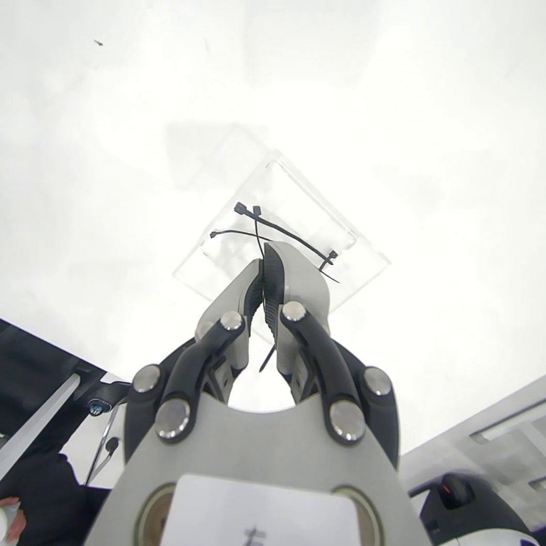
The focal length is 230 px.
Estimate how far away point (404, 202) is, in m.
0.16
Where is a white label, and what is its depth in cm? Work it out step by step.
Pixel: (254, 509)
Endpoints: (169, 510), (357, 510)
Span in the image = 357 - 169 = 188 px
Physical span ≈ 3.5 cm
Distance = focal length · physical span / span in the image = 230 · 3.5 / 188 = 4.3 cm
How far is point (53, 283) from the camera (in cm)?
19.0
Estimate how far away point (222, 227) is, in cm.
17.1
